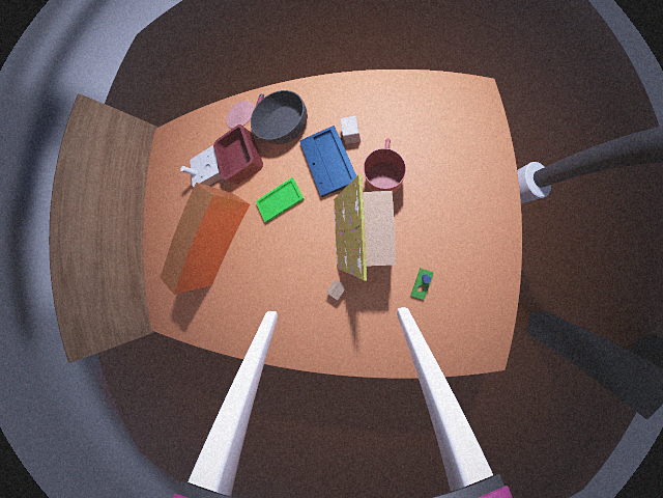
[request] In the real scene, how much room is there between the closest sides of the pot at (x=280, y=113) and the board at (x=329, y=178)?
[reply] Roughly 1.2 centimetres
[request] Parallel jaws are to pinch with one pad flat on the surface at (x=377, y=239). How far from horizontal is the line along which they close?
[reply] Roughly 90 degrees
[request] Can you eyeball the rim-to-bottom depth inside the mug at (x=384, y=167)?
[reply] Roughly 7.4 centimetres
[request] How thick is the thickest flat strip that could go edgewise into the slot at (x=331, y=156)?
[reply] Roughly 4.5 centimetres
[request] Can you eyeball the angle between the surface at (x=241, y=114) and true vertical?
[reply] Roughly 90 degrees
